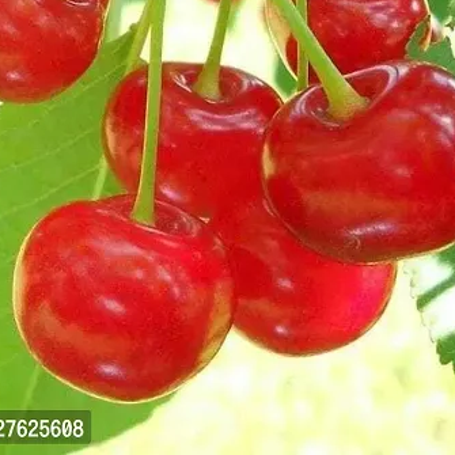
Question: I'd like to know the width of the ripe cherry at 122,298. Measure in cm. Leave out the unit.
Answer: 2.1

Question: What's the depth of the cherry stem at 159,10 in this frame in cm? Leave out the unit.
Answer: 19.7

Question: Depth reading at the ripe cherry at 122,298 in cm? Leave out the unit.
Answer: 19.1

